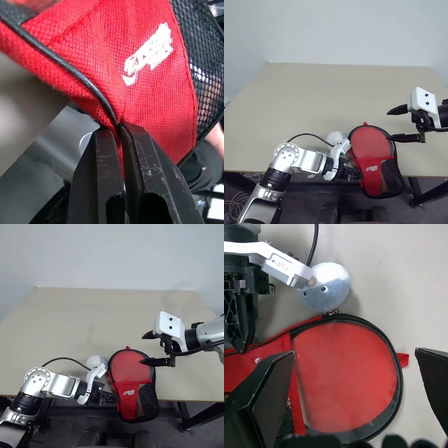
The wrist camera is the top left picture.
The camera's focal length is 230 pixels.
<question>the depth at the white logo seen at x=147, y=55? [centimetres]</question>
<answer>11.3</answer>
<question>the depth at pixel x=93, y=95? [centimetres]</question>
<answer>8.1</answer>
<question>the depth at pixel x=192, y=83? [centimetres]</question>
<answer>13.7</answer>
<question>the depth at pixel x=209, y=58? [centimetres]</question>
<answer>14.9</answer>
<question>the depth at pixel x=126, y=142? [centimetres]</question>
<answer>8.1</answer>
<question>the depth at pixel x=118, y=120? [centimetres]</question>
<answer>9.7</answer>
